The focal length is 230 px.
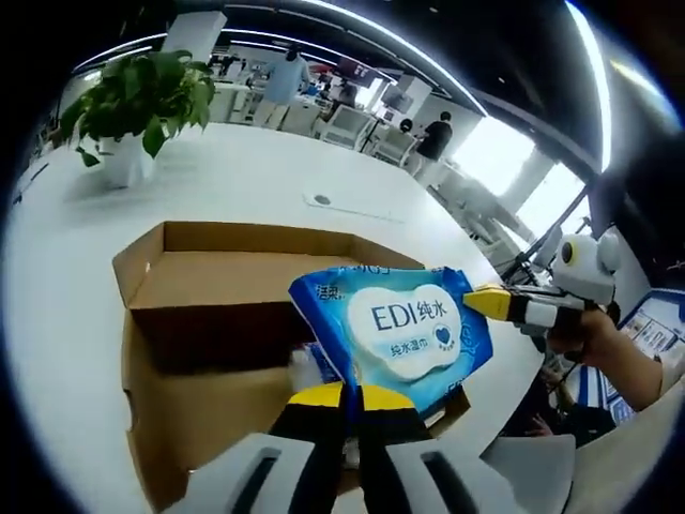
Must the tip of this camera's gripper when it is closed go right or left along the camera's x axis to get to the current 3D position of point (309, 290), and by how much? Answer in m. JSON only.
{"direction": "left", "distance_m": 0.022}

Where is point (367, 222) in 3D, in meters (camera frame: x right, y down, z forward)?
(0.035, -0.135, 0.525)

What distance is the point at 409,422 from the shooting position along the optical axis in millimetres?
68

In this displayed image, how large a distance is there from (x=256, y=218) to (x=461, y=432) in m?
0.490

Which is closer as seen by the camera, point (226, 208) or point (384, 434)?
point (384, 434)

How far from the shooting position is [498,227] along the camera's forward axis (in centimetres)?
193.7

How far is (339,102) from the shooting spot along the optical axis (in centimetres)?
195.0

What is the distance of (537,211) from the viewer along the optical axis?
2.934 metres

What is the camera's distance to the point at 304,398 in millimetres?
84

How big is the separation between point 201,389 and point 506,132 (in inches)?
216.60

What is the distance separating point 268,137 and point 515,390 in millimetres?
1079

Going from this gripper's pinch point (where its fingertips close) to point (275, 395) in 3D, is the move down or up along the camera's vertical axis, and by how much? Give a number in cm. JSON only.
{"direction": "down", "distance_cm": 6.9}

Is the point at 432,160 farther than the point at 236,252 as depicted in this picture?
Yes

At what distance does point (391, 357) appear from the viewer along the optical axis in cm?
12.6

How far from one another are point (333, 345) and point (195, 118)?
1.696 feet

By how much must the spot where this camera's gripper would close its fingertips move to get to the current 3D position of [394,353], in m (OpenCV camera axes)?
(0.028, -0.005, 0.006)

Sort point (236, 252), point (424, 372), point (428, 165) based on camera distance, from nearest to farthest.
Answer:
point (424, 372) → point (236, 252) → point (428, 165)

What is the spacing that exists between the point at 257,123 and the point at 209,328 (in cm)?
280.4

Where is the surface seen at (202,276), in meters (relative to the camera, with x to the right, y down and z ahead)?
(-0.146, -0.002, 0.184)

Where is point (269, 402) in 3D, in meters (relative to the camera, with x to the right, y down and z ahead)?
(-0.084, 0.123, 0.191)

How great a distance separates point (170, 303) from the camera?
0.128 metres

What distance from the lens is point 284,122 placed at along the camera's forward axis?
7.284ft

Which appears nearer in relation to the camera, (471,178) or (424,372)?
(424,372)

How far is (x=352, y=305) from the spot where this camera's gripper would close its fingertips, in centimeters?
3.6

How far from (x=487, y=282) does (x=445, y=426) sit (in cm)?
61.3

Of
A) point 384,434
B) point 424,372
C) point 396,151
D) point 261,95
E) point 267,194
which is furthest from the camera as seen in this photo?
point 396,151

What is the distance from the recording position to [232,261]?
239 mm
